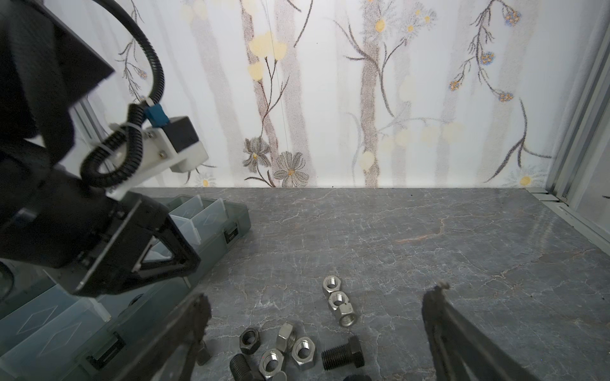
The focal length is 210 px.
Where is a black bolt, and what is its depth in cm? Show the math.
Pixel: (346, 353)
Edges: (322, 359), (361, 350)
Size in pixels = √((361 - 322)² + (359 - 350)²) = 40 px
Real size ≈ 4.1 cm
Distance = focal length · real size / size in pixels = 210 · 4.1 / 40 = 21.5 cm
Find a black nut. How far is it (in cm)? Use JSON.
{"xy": [251, 336], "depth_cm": 25.8}
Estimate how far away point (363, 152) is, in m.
0.53
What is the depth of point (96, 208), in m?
0.15
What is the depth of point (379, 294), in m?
0.28
